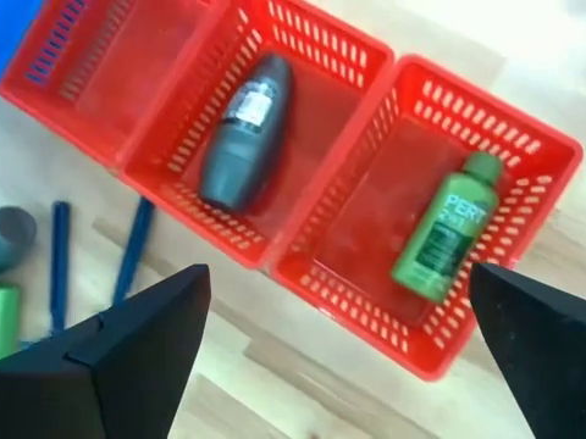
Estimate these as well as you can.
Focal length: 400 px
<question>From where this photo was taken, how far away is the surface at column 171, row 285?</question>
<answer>9.1cm.</answer>
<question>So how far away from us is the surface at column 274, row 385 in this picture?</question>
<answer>28.7cm.</answer>
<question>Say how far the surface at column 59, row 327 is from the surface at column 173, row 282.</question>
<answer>28.1cm.</answer>
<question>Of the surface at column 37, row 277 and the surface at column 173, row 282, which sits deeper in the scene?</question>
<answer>The surface at column 37, row 277.</answer>
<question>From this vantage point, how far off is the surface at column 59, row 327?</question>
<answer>31.8cm.</answer>
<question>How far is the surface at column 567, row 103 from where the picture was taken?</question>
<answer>26.5cm.</answer>
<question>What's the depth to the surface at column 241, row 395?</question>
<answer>29.1cm.</answer>
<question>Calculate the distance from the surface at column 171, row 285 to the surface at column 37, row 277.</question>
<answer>29.6cm.</answer>
